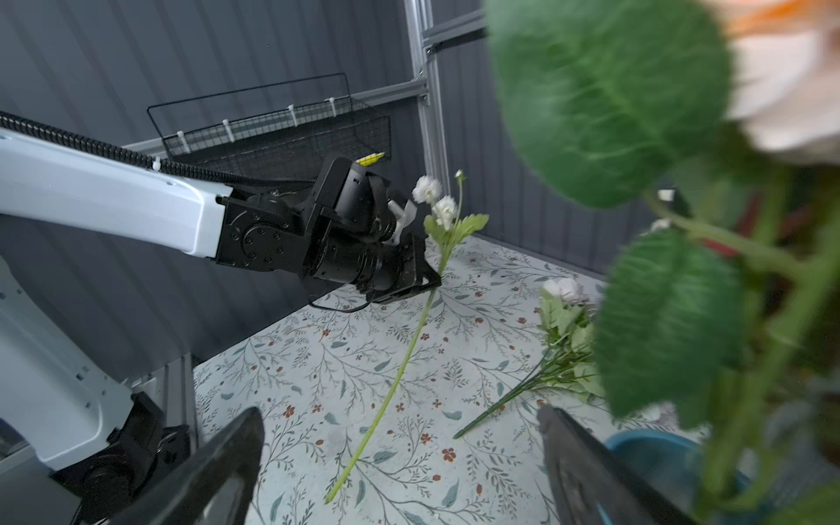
Which direction, up or down in its own view, must the hand go to point right at the vase @ 659,454? Reply in plain English.

In the wrist camera image, pointing straight at the vase @ 659,454 requires the gripper to move down.

What forward distance along the gripper's pointing direction separates the fingertips from the vase @ 659,454? Reply in plain English.

Along the tool axis, the vase @ 659,454 sits beyond the tool tip by 3.0cm.

